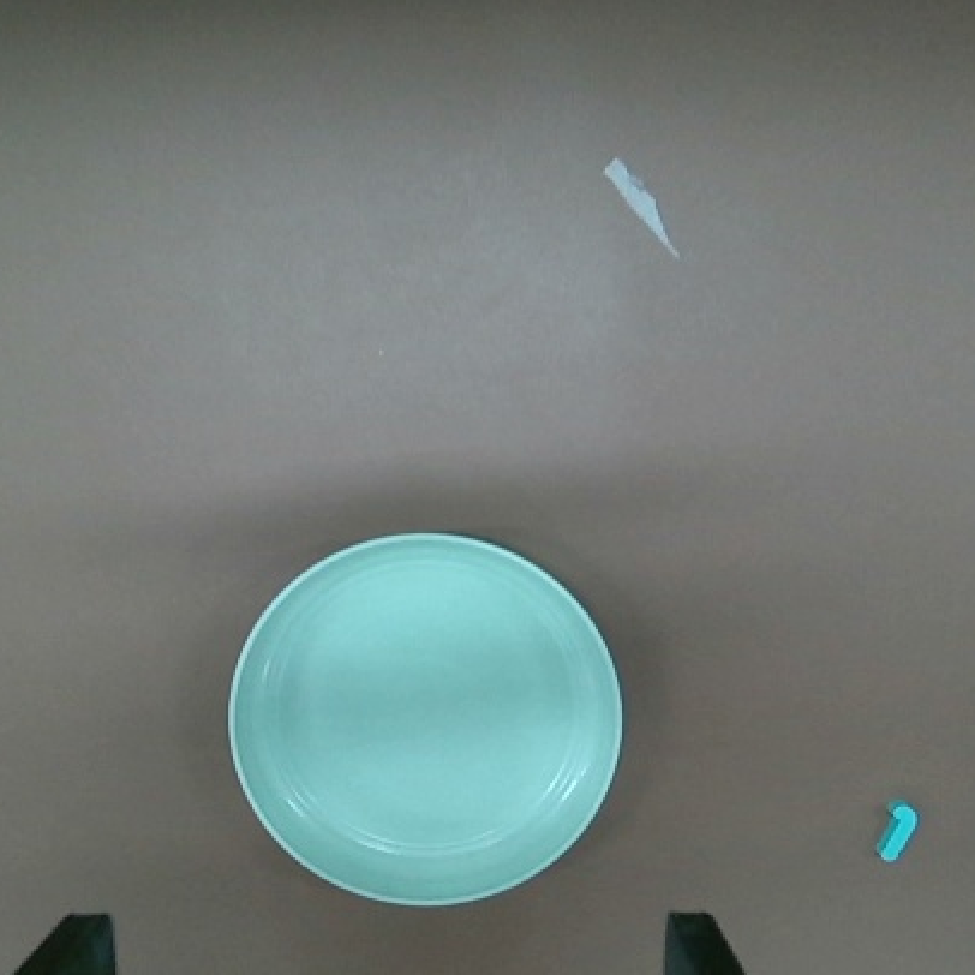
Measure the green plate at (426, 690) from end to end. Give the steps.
Real size ≈ 19.9 cm
Endpoints: (291, 584), (561, 854)
Size in the image = sqrt((561 - 291)^2 + (854 - 584)^2) = 382 px
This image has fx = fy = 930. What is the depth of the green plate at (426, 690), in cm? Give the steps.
Depth = focal length * real size / size in the image = 930 * 19.9 / 382 = 48.4 cm
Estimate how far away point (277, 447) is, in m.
0.470
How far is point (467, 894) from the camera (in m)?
0.492
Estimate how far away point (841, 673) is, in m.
0.493
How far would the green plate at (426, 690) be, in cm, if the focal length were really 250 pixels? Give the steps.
Depth = focal length * real size / size in the image = 250 * 19.9 / 382 = 13.0 cm
